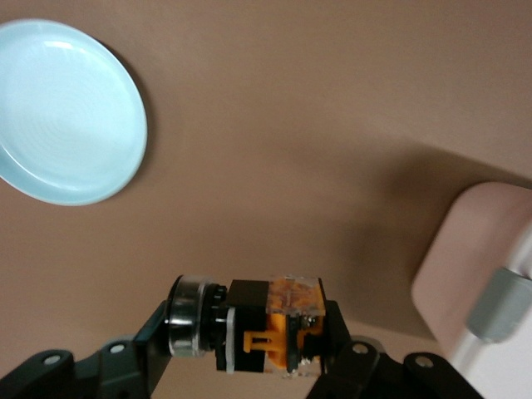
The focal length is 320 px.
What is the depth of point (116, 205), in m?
0.38
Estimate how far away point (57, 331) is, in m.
0.43
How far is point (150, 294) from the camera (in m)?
0.42
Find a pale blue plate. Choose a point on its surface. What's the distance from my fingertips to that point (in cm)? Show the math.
Where the fingertips would meet: at (248, 324), depth ~ 16.4 cm
Pale blue plate: at (75, 129), depth ~ 35.0 cm
Ahead = object depth - fingertip depth = 35.0 - 16.4 = 18.6 cm
Right of the fingertips ~ -20.1 cm
Down from the fingertips ~ -14.3 cm
Distance = sqrt(ahead**2 + right**2 + down**2) = sqrt(18.6**2 + (-20.1)**2 + (-14.3)**2) = 30.9 cm
